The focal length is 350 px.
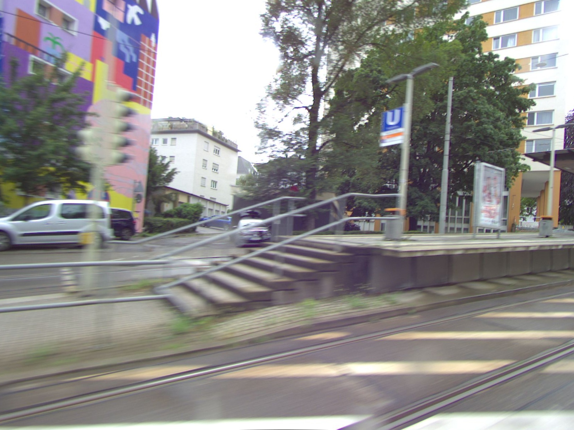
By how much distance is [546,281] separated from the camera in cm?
790

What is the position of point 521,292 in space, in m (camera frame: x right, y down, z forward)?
(4.60, 1.46, 6.94)

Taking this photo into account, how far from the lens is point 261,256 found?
6.46m

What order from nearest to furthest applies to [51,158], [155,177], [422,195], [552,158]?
1. [51,158]
2. [552,158]
3. [422,195]
4. [155,177]

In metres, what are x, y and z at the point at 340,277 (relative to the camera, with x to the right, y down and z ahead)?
(0.91, 1.02, 5.99)

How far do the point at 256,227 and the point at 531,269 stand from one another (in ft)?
36.5

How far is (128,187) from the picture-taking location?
22201mm

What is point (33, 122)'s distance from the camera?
13.0 metres

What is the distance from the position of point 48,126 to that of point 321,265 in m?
15.0

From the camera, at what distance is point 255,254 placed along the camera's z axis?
6.69m

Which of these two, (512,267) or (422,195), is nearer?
(512,267)

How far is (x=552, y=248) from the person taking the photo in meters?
10.4

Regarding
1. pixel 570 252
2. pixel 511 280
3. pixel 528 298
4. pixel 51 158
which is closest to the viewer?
pixel 528 298

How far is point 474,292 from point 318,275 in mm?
3054

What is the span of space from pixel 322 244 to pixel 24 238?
11216 mm

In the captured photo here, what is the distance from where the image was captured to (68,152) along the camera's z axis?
47.3ft

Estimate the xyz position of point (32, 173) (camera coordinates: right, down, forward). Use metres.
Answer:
(-9.52, -1.48, 13.19)

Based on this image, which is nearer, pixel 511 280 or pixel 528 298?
pixel 528 298

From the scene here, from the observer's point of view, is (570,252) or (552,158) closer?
(570,252)

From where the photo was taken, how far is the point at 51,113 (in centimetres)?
1476

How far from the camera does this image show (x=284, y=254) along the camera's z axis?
20.7 ft

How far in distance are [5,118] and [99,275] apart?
27.2ft

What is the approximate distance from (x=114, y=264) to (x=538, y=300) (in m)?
9.28
